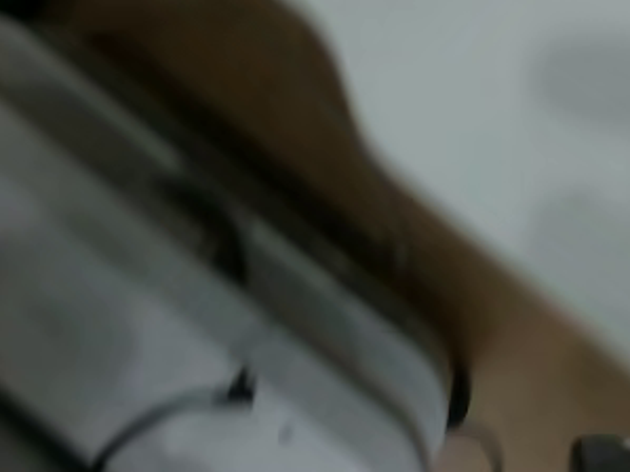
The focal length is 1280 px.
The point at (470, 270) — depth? 48.6 cm from the camera.
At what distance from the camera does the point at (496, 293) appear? About 48.9 cm.
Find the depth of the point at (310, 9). Looks like 45.7 cm.
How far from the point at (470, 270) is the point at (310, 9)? About 11.6 cm.
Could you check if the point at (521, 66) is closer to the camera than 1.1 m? Yes.
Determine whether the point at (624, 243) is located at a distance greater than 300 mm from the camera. Yes.
